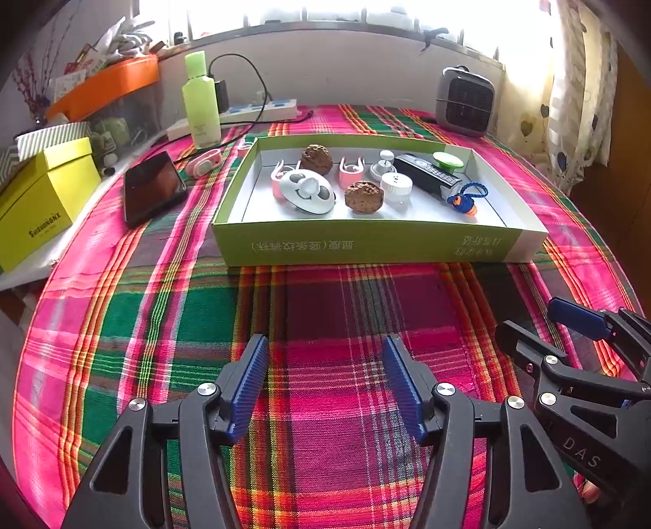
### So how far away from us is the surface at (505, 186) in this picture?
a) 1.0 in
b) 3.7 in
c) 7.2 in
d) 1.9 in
c) 7.2 in

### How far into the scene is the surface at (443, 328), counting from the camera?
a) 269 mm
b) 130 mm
b) 130 mm

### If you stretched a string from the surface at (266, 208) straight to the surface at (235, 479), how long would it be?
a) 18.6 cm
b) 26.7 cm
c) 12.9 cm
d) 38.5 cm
a) 18.6 cm

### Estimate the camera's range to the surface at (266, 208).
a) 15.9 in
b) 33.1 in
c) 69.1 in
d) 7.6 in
d) 7.6 in

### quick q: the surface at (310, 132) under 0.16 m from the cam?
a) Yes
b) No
b) No

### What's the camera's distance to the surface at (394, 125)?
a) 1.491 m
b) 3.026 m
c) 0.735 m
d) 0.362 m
d) 0.362 m

